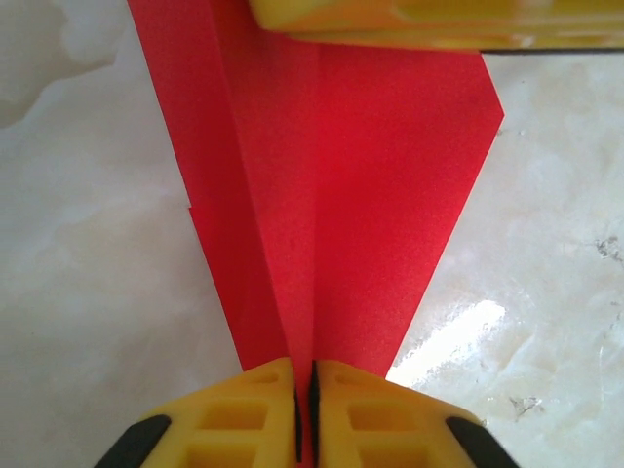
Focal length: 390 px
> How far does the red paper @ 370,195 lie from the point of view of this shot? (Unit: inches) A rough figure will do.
Somewhere near 4 in.
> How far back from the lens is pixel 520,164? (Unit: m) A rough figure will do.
Maybe 0.12 m.
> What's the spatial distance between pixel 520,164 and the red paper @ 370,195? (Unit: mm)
My estimate is 49 mm.
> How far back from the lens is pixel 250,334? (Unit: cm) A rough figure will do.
Approximately 10 cm.
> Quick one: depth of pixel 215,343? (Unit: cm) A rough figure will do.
It's roughly 10 cm from the lens.
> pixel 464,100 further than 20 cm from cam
no
